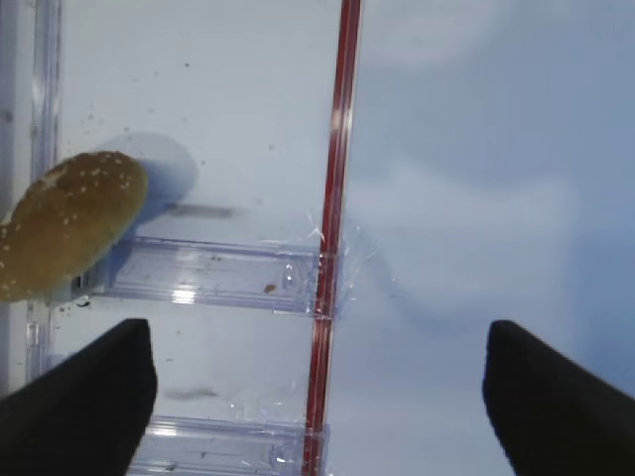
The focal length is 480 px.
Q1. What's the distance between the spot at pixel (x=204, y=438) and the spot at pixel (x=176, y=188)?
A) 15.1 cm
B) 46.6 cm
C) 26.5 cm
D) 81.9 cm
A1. A

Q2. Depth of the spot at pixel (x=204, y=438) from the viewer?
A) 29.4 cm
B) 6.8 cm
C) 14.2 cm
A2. A

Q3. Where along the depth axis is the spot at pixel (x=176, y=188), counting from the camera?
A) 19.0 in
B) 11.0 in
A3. B

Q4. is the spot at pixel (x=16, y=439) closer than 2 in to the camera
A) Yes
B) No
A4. B

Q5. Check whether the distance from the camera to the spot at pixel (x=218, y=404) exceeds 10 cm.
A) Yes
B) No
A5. A

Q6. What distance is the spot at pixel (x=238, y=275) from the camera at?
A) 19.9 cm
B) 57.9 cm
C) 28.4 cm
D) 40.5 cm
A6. C

